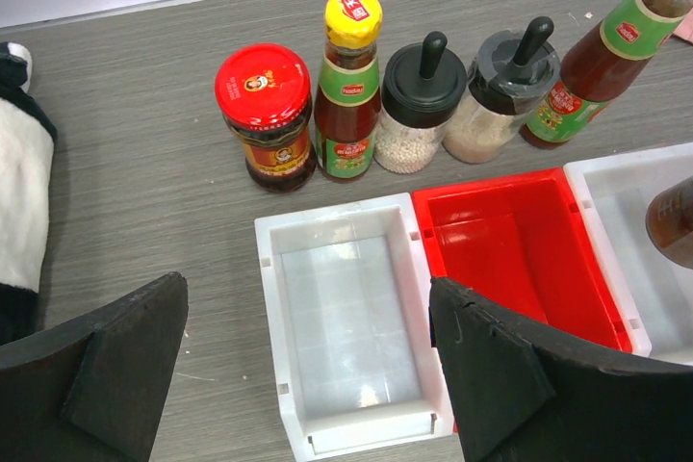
Q: 11 cm wide hole, the red-lidded dark jar @ (262, 79) pass or not
True or false?
A: true
Q: camera to the red-lidded dark jar @ (262, 79) distance pls
Tell me briefly.
A: 28.1 cm, roughly.
